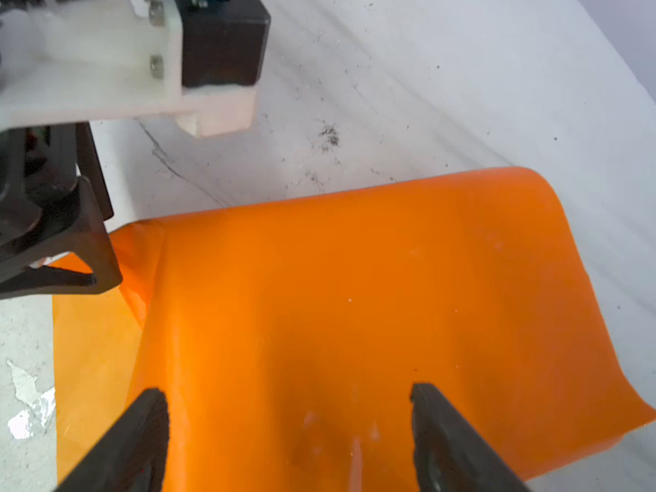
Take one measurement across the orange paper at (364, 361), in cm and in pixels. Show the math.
Actual size ≈ 29.2 cm
Edge pixels: (57, 408), (604, 326)
Apparent size = √((604 − 57)² + (408 − 326)²) = 553 px
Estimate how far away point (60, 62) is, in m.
0.110
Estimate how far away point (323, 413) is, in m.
0.148
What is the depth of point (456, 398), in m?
0.159
